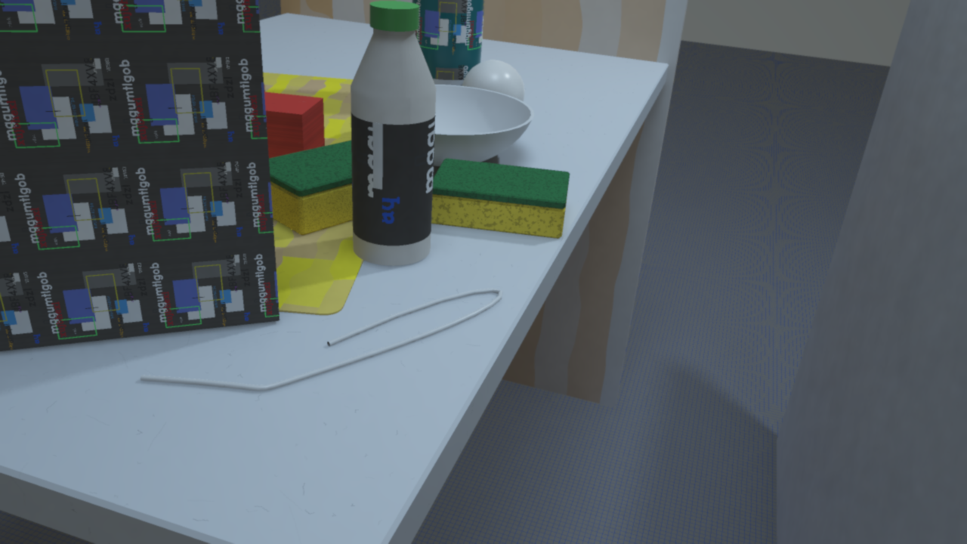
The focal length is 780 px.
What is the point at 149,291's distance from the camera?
0.423 m

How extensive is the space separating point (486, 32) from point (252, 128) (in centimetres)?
89.0

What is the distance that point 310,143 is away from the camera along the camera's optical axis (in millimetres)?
666

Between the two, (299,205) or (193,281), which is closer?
(193,281)

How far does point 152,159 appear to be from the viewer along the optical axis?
392 mm

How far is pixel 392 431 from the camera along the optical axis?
1.241 feet

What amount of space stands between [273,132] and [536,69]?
1.701ft

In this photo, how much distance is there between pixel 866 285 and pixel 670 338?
0.750 meters

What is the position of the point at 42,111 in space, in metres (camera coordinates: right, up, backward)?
(-0.207, 0.075, -0.366)

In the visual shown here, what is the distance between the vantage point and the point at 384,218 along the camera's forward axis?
20.15 inches

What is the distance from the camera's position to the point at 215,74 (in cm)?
38.3

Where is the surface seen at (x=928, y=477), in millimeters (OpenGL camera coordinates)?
(343, -158, -600)

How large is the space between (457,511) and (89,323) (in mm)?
863

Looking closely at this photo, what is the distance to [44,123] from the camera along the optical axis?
0.369 m

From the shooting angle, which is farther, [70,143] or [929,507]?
[929,507]

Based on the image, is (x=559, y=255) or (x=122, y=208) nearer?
(x=122, y=208)

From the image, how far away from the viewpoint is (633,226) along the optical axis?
1287 mm
